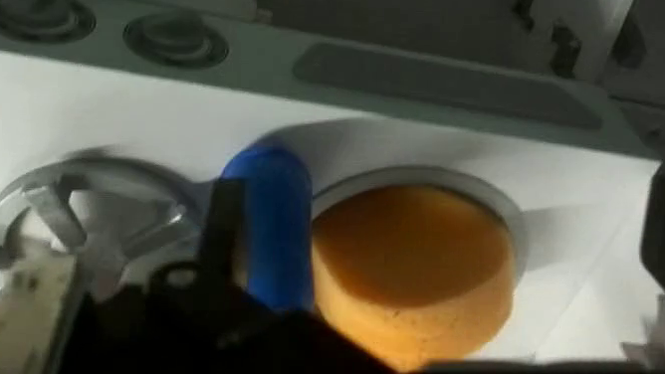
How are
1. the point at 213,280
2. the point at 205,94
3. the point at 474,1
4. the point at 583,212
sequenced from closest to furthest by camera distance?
the point at 213,280, the point at 205,94, the point at 583,212, the point at 474,1

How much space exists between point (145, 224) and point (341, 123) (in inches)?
4.84

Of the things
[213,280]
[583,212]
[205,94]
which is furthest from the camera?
[583,212]

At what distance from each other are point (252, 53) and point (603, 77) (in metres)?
0.256

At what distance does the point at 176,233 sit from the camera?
1.293ft

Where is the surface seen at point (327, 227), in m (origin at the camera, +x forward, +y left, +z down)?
(0.434, 0.003, 0.023)

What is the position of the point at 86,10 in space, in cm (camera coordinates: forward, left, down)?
(40.6, 14.0, -10.0)

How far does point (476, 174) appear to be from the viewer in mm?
418

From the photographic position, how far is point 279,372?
0.303 ft

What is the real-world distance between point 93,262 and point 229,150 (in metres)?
0.097

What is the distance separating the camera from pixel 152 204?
1.306 feet

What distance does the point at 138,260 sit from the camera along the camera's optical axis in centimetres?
40.7

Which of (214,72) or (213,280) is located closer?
(213,280)

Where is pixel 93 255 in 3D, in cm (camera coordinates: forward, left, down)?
(40.2, 13.1, 3.7)

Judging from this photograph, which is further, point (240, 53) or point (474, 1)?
point (474, 1)

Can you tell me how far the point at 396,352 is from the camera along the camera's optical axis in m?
0.415

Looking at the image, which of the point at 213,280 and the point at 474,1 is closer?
the point at 213,280

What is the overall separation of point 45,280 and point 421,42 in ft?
1.851

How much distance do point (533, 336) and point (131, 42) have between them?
1.099 feet

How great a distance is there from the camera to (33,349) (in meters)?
0.098

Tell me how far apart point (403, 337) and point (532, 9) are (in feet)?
1.027

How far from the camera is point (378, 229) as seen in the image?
0.424 m

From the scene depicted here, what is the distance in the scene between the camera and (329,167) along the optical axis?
40.4 cm
